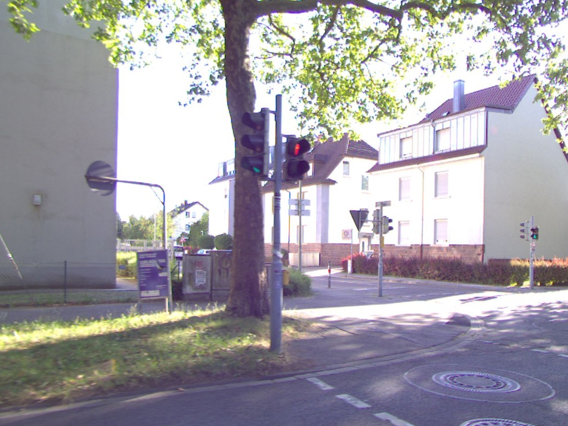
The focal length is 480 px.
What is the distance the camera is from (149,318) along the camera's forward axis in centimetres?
790

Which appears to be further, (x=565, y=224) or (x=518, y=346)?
(x=565, y=224)

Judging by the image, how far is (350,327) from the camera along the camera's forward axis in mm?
8435

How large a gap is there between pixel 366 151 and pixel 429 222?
15327 mm

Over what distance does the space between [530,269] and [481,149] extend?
8.77 m

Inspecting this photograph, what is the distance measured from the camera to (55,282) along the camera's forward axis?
52.3ft

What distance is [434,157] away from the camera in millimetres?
31259

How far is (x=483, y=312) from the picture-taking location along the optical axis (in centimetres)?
1212

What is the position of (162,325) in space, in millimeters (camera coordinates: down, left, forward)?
(1659, 1862, 7372)

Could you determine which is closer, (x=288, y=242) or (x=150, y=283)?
(x=150, y=283)

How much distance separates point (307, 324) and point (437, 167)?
25.4m

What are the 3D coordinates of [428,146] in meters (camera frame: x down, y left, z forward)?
(-4.27, -9.72, 32.39)

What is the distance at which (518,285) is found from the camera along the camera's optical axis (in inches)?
844

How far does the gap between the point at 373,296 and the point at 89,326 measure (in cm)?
1079

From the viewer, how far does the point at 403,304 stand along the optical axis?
13.6 meters

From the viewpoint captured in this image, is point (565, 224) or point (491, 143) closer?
point (491, 143)

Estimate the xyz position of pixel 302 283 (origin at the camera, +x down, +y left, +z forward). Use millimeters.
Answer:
(2388, -659, 16775)

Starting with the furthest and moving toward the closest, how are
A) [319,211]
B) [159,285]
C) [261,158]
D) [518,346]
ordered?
[319,211]
[159,285]
[518,346]
[261,158]

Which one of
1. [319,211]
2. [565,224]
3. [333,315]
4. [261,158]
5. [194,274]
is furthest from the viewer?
[319,211]

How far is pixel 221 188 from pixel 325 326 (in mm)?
56066

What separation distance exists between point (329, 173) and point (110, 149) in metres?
28.3

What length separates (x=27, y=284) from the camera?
15567mm

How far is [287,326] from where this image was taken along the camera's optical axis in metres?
8.04
